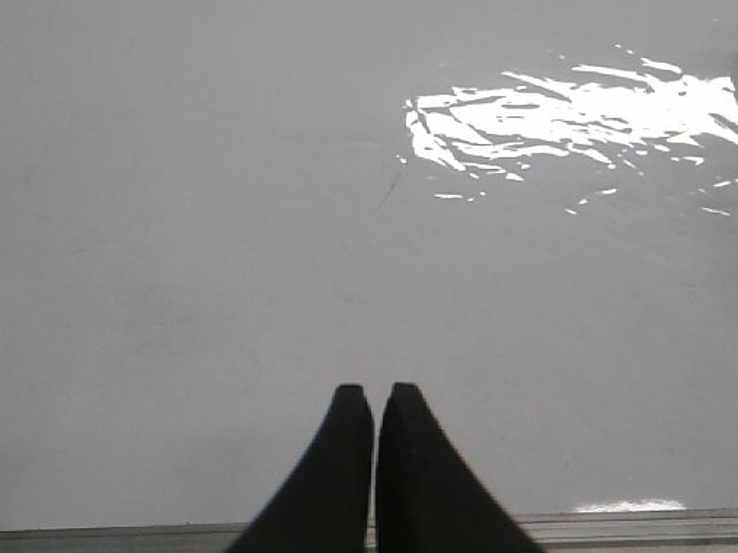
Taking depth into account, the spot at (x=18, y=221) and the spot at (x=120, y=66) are 7.9 cm apart.
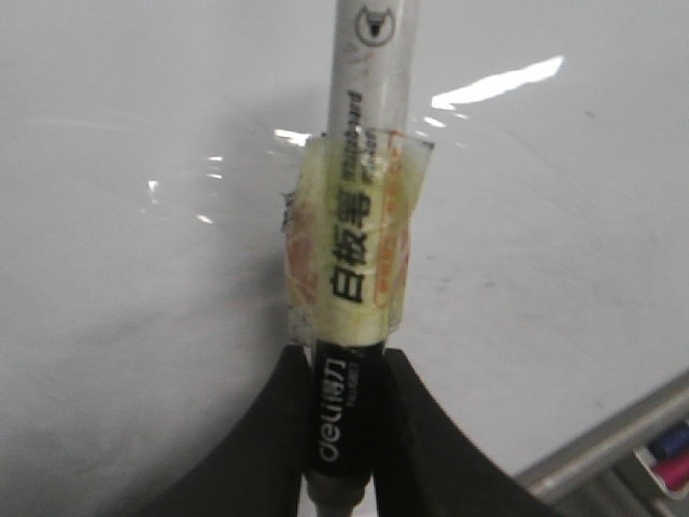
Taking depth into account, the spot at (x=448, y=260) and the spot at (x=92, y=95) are 10.6 cm apart.
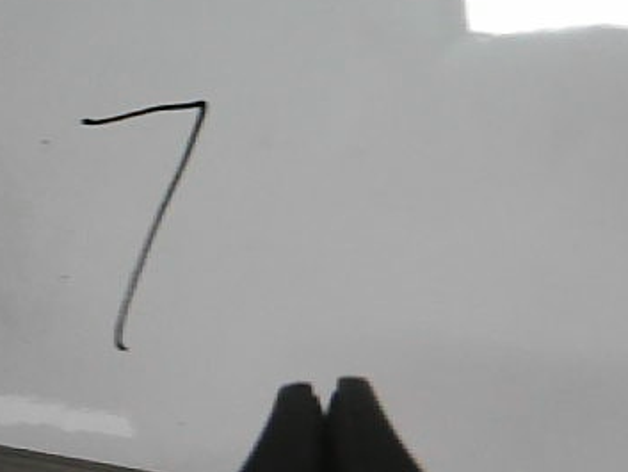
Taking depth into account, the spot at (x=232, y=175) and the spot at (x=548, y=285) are 13.3 cm apart.
